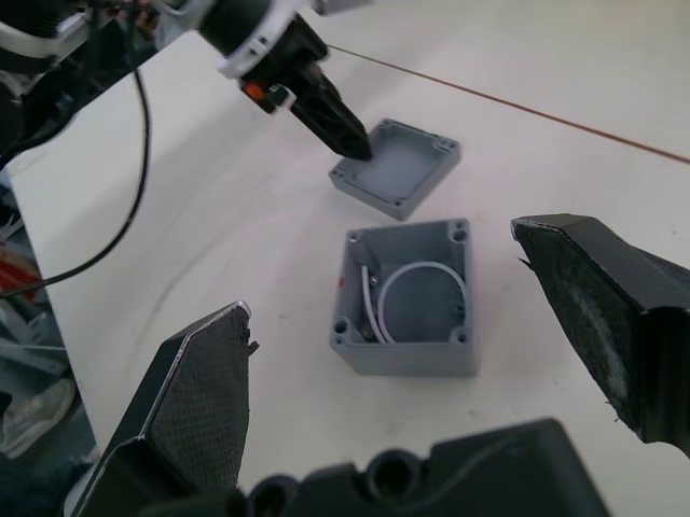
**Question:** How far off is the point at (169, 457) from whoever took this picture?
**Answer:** 6.6 centimetres

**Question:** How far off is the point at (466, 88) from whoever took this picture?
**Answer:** 37.2 centimetres

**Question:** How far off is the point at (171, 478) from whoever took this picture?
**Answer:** 6.6 centimetres

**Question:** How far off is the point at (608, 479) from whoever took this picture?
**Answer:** 18.6 centimetres

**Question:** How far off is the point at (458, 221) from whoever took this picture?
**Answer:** 22.2 centimetres

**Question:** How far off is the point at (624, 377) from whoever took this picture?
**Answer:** 6.9 centimetres

